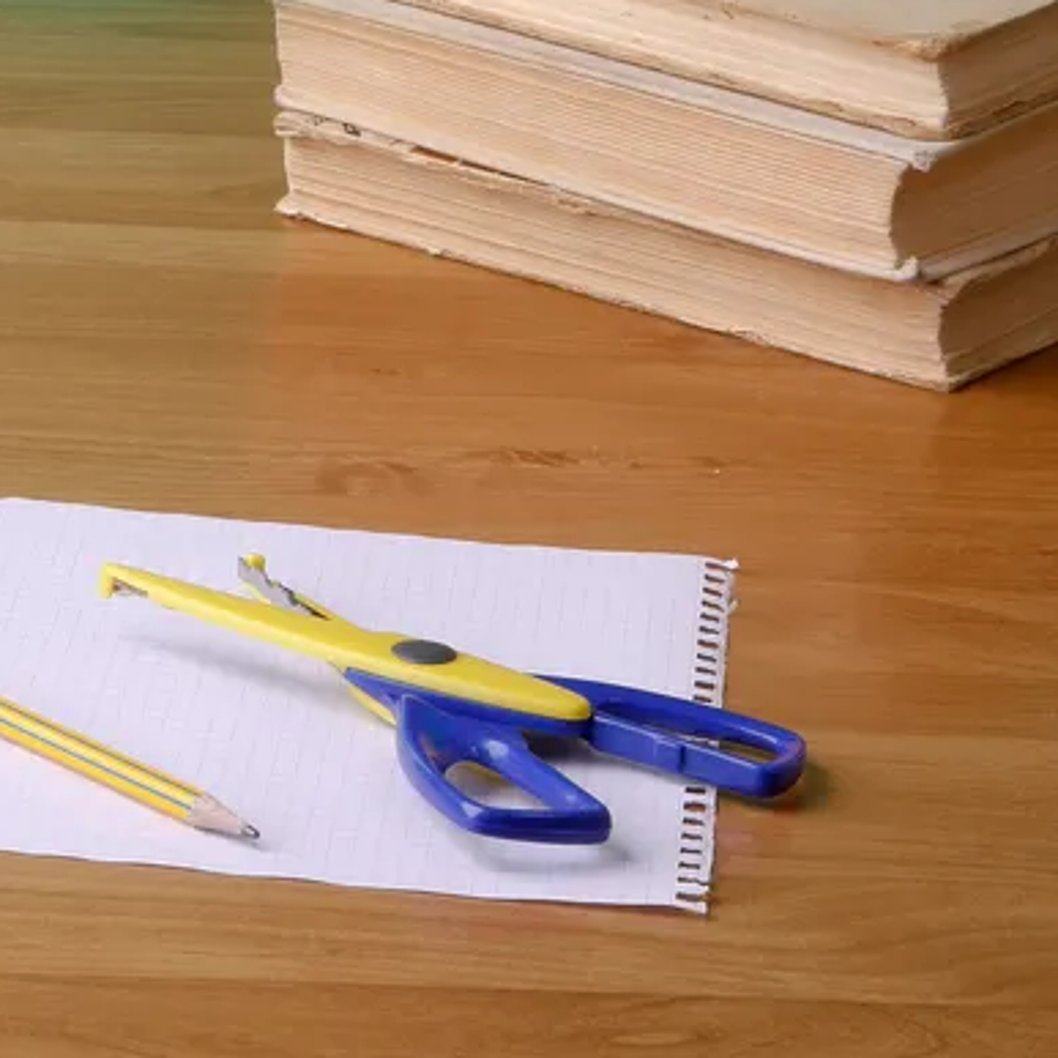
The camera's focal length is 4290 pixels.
larger_object the scissors near [487, 709] vs the scissors handle loop near [690, 739] - the scissors
the spiral notepad camera distance - 1035mm
